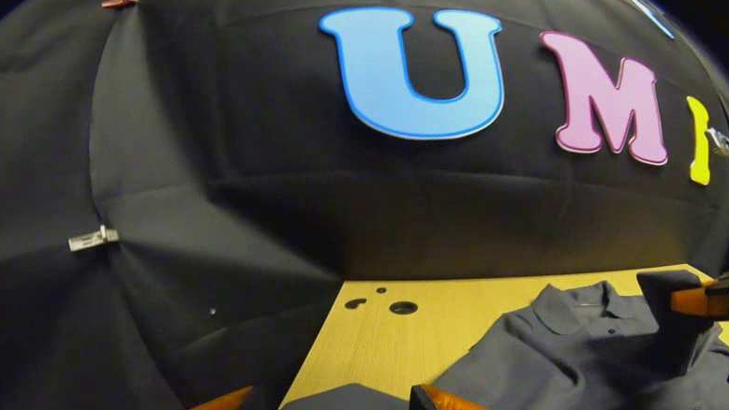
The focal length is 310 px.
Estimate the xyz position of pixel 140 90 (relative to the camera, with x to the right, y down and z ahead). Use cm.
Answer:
(-45.1, -30.9, 46.1)

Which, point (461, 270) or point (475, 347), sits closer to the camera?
point (475, 347)

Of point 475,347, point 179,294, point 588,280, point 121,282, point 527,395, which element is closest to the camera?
point 527,395

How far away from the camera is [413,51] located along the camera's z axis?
46.9 cm

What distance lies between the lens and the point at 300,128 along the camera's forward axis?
20.44 inches

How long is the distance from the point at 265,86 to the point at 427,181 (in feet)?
1.17

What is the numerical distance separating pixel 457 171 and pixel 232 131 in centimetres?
42.6

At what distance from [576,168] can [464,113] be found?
268 millimetres

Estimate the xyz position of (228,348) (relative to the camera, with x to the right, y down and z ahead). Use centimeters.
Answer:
(-28.6, 33.4, 51.2)

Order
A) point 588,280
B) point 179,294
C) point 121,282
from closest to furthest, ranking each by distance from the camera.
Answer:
point 121,282 < point 179,294 < point 588,280

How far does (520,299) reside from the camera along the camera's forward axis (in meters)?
0.51

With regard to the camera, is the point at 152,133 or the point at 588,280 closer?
the point at 152,133

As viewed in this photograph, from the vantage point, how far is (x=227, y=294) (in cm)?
53.6

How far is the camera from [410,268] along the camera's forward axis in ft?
2.03

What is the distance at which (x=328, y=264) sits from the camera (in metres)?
0.63

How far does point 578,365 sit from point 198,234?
667 millimetres

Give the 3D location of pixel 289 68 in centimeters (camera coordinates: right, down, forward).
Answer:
(-12.6, -29.0, 48.7)

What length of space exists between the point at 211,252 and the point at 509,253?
618 mm

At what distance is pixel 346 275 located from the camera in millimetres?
636

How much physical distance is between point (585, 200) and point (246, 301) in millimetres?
764

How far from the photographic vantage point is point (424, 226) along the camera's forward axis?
1.912 ft

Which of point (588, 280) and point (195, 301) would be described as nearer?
point (195, 301)

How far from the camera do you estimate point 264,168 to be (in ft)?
1.78
